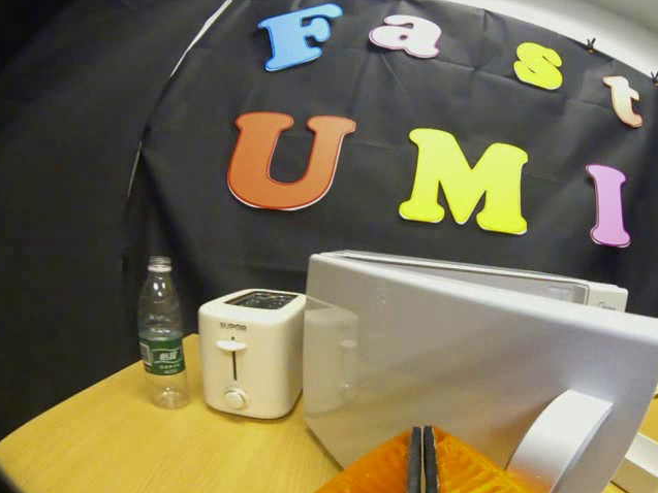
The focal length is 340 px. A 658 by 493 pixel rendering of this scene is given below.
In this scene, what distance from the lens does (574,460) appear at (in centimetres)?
6.3

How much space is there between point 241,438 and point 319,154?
668 mm

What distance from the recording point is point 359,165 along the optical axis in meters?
0.757

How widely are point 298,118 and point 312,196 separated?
24.2 centimetres

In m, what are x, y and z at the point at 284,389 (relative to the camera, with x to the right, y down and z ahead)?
(-0.066, 0.195, 0.375)

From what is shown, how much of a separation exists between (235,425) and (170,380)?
102 mm

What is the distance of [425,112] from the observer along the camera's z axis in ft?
2.535

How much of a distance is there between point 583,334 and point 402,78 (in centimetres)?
89.8

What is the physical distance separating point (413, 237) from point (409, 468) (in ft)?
2.229

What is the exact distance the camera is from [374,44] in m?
0.799

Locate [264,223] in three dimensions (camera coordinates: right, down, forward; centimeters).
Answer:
(-14.8, -6.1, 74.3)

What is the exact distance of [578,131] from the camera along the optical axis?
2.349 ft

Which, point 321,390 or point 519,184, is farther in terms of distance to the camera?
point 519,184

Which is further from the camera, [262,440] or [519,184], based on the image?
[519,184]

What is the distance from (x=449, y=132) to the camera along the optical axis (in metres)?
0.763

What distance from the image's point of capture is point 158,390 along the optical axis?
34.5 cm

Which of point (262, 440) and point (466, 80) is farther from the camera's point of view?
point (466, 80)

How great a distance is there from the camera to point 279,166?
0.761m

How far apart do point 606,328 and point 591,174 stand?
0.904 m

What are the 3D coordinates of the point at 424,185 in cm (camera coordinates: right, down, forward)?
(21.7, -16.9, 74.6)

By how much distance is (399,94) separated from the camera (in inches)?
30.74
